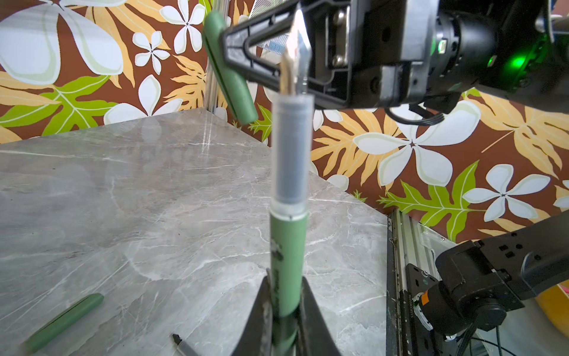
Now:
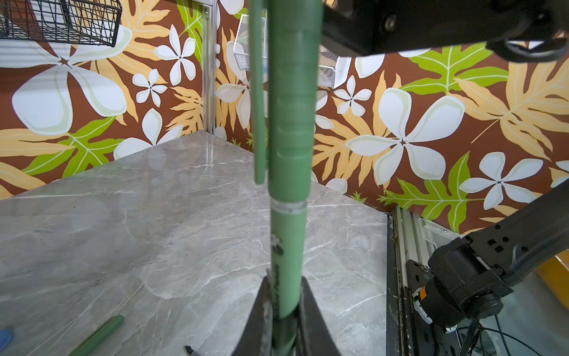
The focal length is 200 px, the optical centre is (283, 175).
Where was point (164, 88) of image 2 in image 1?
[167, 55]
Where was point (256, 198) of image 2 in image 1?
[256, 184]
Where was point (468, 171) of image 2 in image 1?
[474, 180]
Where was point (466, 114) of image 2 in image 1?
[481, 122]
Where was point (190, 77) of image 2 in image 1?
[196, 48]
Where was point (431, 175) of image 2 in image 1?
[436, 181]
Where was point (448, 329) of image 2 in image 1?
[448, 337]
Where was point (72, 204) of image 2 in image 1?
[51, 166]
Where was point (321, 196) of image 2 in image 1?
[323, 191]
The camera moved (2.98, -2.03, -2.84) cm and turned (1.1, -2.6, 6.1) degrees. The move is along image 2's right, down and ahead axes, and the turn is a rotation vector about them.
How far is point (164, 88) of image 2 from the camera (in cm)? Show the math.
Match in image 1: (167, 55)
Lens distortion: small, but non-square pixels can throw off triangulation
Estimated depth ≈ 58.8 cm
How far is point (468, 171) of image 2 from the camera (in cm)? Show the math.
Match in image 1: (474, 180)
Lens distortion: small
Without the rotation = (474, 180) rotated by (-1.1, 2.6, -6.1) degrees = (492, 162)
Disparity in x = 492 - 468 = 24 px
Pixels from centre = 492 - 283 = 209 px
Depth = (focal length · move right - pixels from centre · move ahead) / disparity = (200 · 2.98 - 209 · (-2.84)) / 24 = (596 - (-593.56)) / 24 = 1189.56 / 24 = 49.6 cm
